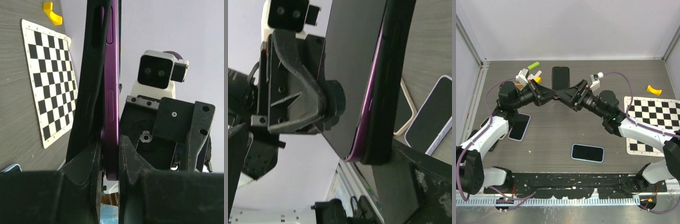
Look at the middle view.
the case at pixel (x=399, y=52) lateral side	right
